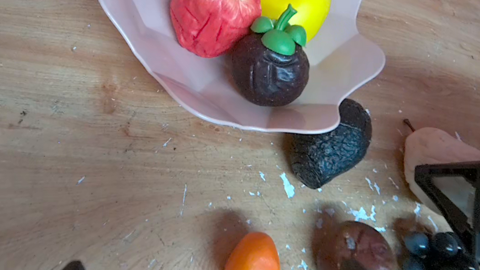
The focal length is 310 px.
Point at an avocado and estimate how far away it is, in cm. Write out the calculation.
Pixel: (324, 155)
Endpoints: (292, 170), (370, 119)
Size in the image = √((370 - 292)² + (170 - 119)²) = 93 px
True size ≈ 7.3 cm
Depth = focal length × true size / size in the image = 310 × 7.3 / 93 = 24.3 cm
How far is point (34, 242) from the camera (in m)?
0.191
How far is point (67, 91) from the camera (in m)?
0.235
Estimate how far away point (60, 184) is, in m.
0.208
